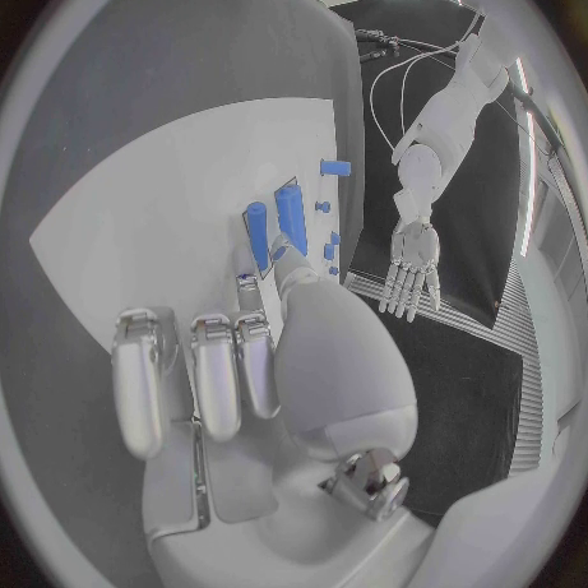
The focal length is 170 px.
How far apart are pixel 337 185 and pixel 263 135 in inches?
9.48

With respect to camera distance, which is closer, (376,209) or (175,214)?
(175,214)

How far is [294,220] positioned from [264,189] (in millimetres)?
37

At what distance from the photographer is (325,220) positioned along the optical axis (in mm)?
292

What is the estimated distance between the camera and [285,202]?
5.68 inches

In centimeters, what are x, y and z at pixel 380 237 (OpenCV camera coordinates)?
(45.5, -23.4, 82.0)

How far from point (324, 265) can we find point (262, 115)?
0.242 metres

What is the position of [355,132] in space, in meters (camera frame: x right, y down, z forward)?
(0.185, -0.387, 0.409)

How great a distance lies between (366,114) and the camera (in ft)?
1.744

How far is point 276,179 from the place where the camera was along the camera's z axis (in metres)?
0.161

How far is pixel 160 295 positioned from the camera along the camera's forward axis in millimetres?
88

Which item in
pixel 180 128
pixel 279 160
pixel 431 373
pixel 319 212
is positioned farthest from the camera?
pixel 431 373

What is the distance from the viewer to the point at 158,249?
0.083m

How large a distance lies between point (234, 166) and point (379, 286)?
107.2cm

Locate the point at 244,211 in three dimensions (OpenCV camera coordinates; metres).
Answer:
(-0.042, -0.056, 0.135)

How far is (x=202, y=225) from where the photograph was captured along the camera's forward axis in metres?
0.106

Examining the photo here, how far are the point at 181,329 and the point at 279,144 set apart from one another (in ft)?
0.550

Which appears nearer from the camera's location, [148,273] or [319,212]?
[148,273]

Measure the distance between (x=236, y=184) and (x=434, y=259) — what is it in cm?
31.5

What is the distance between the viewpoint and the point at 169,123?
0.220 feet

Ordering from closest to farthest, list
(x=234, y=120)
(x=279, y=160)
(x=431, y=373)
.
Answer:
(x=234, y=120) → (x=279, y=160) → (x=431, y=373)

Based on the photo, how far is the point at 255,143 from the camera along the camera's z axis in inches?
5.07
